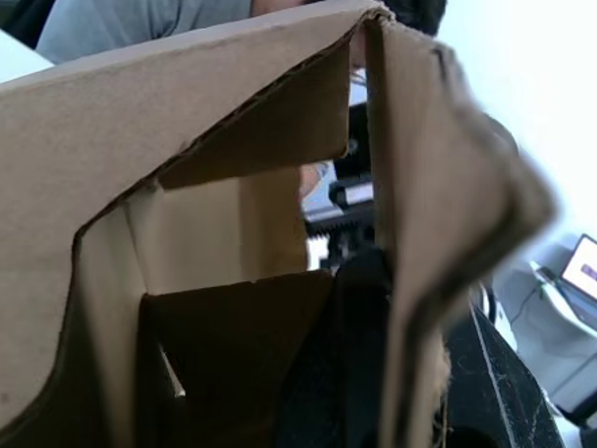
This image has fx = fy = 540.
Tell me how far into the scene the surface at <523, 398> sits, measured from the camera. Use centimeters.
Somewhere near 6.4 centimeters.
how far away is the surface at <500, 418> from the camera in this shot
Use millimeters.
Close to 59 millimeters.
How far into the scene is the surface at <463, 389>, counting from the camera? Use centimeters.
6.3 centimeters, roughly.
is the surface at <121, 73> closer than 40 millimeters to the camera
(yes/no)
No
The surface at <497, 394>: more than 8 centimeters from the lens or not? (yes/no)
No
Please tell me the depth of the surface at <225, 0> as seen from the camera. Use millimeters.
About 844 millimeters from the camera.
